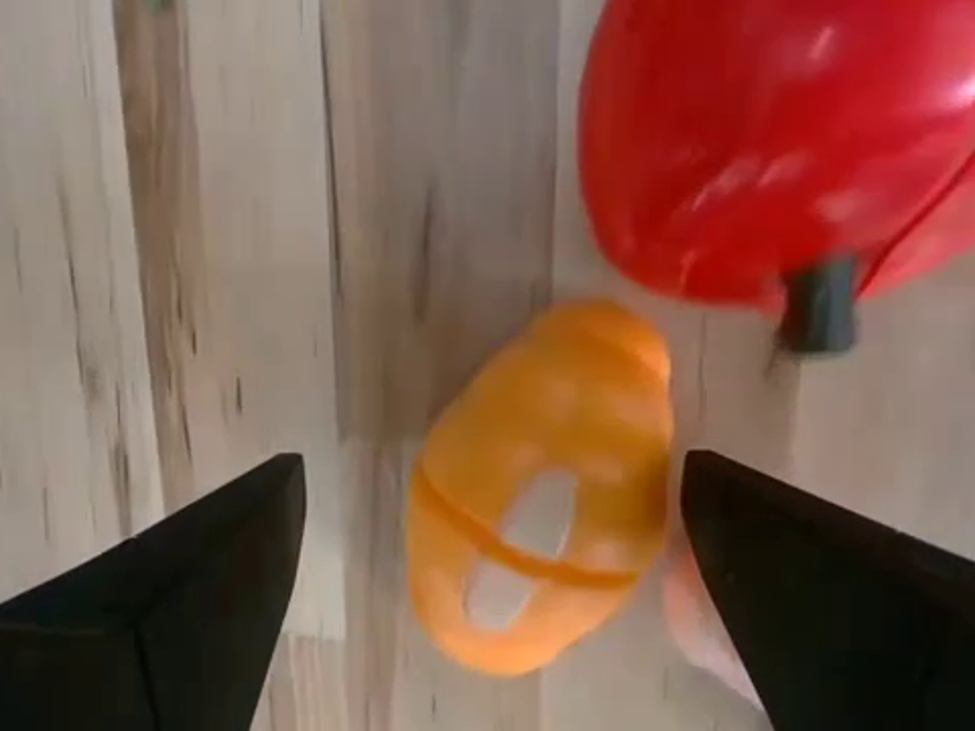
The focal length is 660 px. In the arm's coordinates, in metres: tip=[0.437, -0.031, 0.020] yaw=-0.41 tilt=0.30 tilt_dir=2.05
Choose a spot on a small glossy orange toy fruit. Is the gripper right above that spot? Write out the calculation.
Small glossy orange toy fruit: pixel (543, 488)
Spot straight below the gripper: (504, 477)
Gap right in the picture ≈ 0.007 m
Gap up in the picture ≈ 0.003 m
Picture right, in the arm's axes = (cos(yaw), sin(yaw)) = (cos(-0.41), sin(-0.41)) = (0.917, -0.399)
Picture up, in the arm's axes = (-sin(yaw), cos(yaw)) = (0.399, 0.917)
Move = gap right × picture right + gap up × picture up = 0.007 × (0.917, -0.399) + 0.003 × (0.399, 0.917) = (0.008, 0.000) m
New position = tip + move = (0.437, -0.031) + (0.008, 0.000) = (0.445, -0.031) m
Distance to move = √(0.008² + 0.000²) = 0.008 m
Lined up (within 0.02 m)? 0.008 < 0.02, so yes
